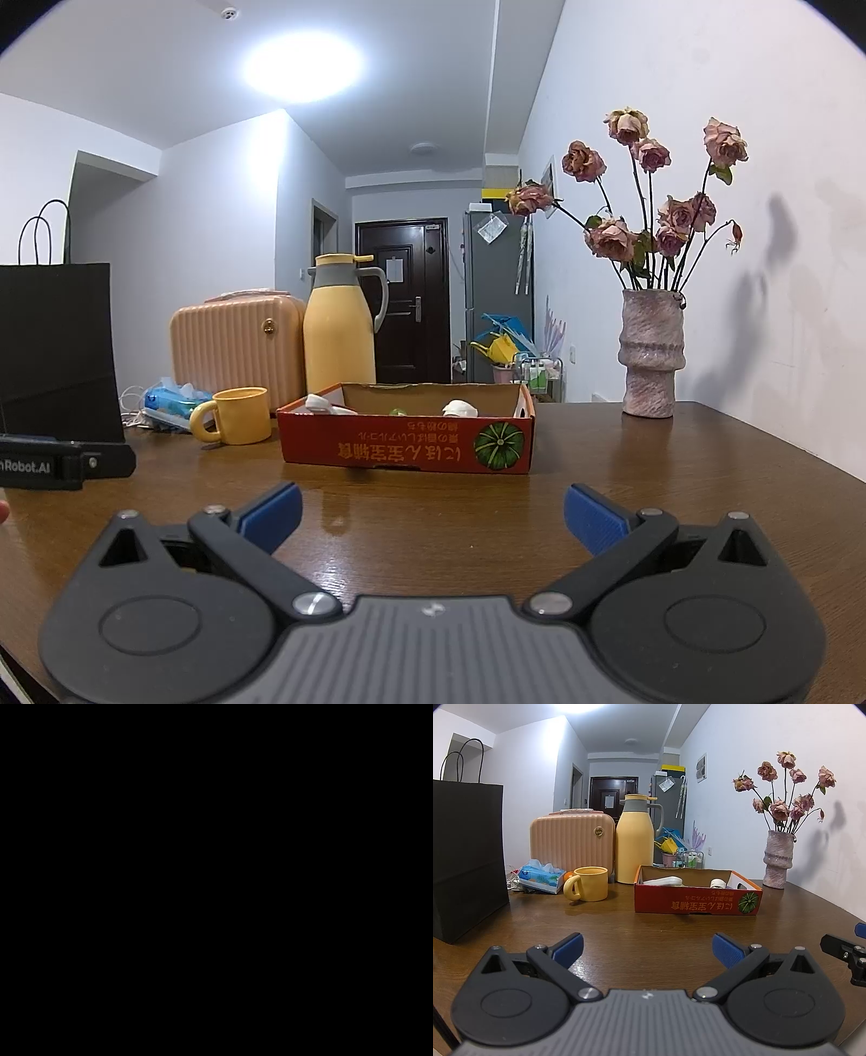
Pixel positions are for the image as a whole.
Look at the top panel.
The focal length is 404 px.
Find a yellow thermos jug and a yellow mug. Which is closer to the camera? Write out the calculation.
Yellow thermos jug: pixel (339, 326), depth: about 71.8 cm
Yellow mug: pixel (236, 416), depth: about 57.6 cm
Depths: 57.6 < 71.8
Closer: yellow mug
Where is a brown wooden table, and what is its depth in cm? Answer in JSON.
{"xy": [650, 488], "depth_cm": 39.8}
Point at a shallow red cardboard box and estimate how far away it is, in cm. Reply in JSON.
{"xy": [407, 447], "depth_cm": 47.8}
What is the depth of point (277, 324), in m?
0.713
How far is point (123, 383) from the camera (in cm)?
302.8
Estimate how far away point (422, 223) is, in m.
4.722
